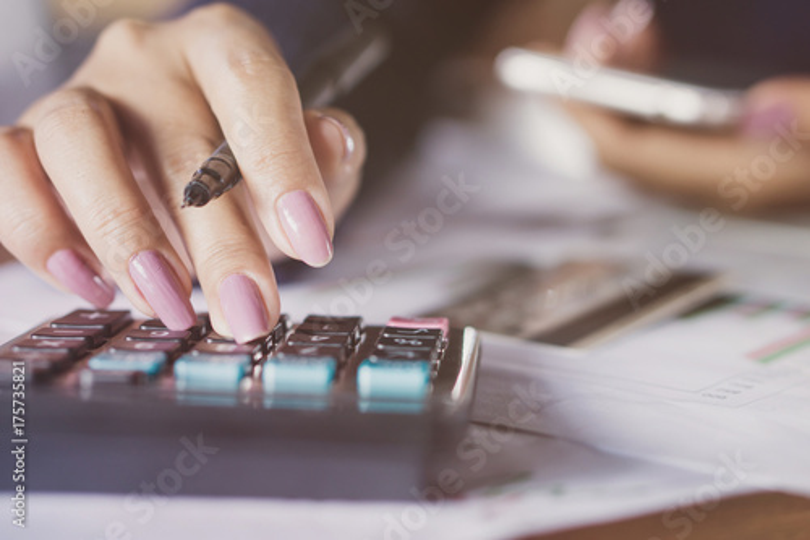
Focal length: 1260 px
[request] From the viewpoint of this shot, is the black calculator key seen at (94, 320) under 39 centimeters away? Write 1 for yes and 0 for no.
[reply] 1
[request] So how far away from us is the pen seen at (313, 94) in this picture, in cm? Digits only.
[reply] 31.4
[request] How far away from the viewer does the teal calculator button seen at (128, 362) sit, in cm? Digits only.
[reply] 23.2
